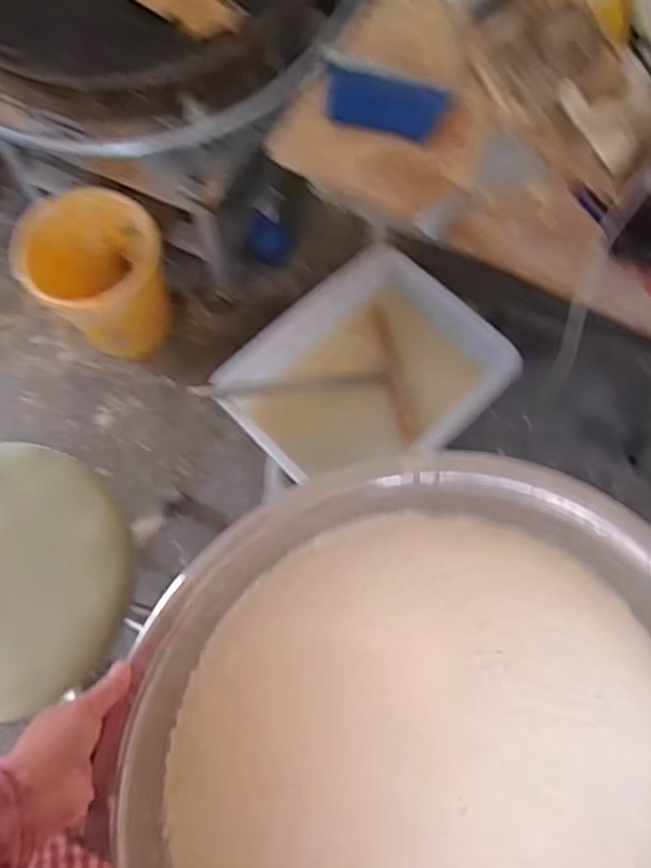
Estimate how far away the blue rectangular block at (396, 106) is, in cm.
90.0
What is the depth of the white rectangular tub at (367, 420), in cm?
95.4
